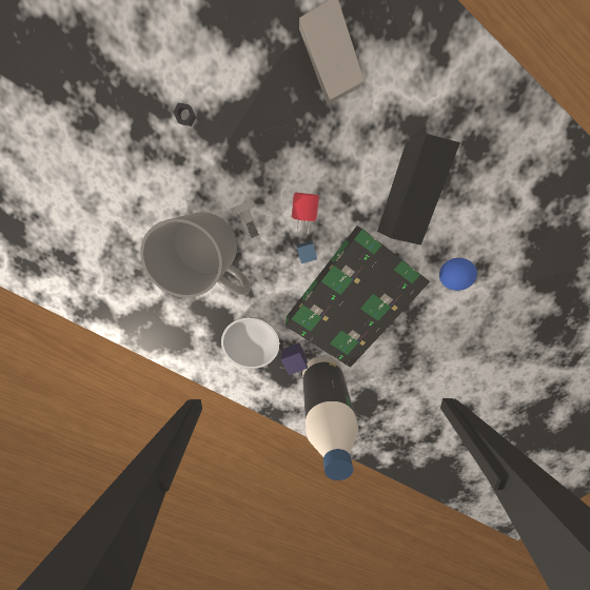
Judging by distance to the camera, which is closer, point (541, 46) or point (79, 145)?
point (79, 145)

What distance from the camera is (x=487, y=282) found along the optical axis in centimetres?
38.9

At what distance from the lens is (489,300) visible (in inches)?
15.69

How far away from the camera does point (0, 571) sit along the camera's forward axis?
168.2 cm

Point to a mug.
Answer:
(192, 255)

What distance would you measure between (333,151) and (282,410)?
39.4cm

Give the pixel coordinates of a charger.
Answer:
(305, 209)

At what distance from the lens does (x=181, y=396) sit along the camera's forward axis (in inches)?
48.50

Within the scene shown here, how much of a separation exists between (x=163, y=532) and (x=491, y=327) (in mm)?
2024

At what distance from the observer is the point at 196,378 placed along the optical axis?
1.443ft

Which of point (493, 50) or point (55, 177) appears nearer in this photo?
point (493, 50)

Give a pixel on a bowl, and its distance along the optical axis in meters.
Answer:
[250, 342], 0.413 meters

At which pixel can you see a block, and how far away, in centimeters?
(307, 252), 34.8 centimeters

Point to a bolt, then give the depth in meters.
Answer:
(247, 216), 0.333 meters

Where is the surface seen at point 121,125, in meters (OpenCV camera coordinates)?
(-0.197, -0.192, 0.315)

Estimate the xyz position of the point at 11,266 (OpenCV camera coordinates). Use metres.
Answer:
(-0.380, -0.039, 0.371)

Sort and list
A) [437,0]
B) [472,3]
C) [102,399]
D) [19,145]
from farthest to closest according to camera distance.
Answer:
[102,399]
[472,3]
[19,145]
[437,0]

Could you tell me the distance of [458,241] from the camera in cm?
36.7

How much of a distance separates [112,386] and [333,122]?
1.36 m

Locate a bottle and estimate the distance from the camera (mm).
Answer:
[330, 415], 320 mm

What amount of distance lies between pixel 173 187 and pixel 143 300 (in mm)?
163

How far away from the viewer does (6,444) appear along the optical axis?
131.8 cm

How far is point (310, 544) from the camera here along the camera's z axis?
1626 millimetres
